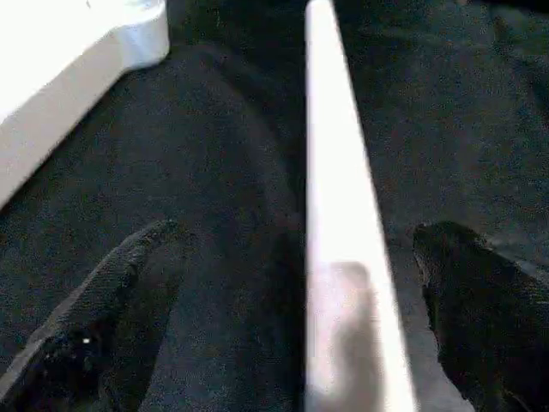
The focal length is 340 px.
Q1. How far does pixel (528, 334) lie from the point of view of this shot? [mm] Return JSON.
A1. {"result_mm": 55}

